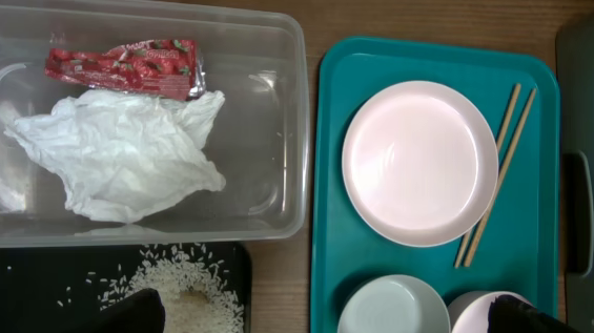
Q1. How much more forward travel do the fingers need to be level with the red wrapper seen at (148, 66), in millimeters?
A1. The red wrapper seen at (148, 66): 266mm.

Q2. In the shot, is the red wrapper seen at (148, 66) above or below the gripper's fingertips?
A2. In the shot, the red wrapper seen at (148, 66) is above the gripper's fingertips.

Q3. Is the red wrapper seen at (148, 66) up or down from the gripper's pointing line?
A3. Shift up.

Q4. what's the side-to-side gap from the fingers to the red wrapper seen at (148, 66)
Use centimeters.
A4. It comes to 16.8cm left.

